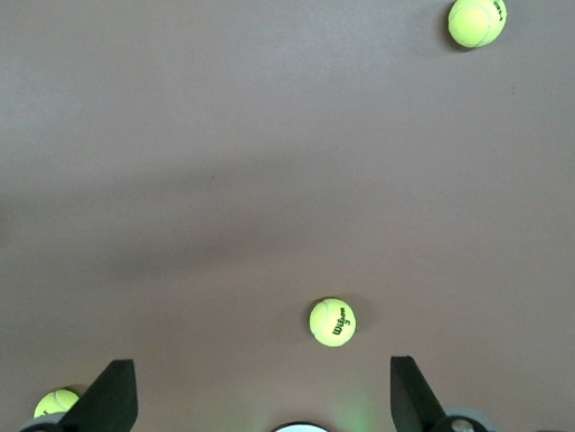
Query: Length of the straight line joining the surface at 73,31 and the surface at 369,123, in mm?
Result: 412 millimetres
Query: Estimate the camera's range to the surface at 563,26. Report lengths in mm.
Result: 554 millimetres
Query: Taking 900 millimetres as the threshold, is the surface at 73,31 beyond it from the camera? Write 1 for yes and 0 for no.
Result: 0
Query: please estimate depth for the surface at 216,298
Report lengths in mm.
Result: 673 millimetres
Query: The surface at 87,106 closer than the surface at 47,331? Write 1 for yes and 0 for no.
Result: 1
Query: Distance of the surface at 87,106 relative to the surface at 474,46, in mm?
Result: 515 millimetres
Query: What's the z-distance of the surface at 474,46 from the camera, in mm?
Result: 532 millimetres
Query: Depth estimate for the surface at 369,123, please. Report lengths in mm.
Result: 594 millimetres
